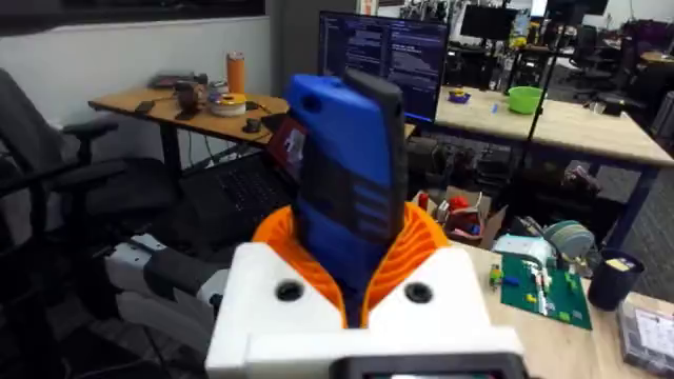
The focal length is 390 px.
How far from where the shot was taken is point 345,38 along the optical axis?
1.604 meters

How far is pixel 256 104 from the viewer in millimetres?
2065

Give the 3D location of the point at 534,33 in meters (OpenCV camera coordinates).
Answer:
(2.619, -2.055, 5.221)

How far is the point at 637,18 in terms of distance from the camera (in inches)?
230.98

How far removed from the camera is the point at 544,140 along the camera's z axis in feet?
6.383

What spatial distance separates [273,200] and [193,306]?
58.5 centimetres

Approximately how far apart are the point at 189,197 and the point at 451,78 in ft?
7.727

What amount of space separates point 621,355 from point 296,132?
0.854 m

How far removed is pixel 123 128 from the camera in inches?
93.11

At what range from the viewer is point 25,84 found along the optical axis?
5.965ft

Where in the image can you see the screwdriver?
(348,179)

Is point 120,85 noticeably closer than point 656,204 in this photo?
Yes

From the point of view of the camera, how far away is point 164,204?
1728 millimetres

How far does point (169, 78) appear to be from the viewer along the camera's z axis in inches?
93.02

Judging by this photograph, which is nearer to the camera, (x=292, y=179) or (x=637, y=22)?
(x=292, y=179)

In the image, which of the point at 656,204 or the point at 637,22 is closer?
the point at 656,204

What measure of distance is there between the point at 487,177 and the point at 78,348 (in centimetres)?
253.2

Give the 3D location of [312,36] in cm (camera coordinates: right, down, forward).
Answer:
(-24.9, -126.4, 328.6)
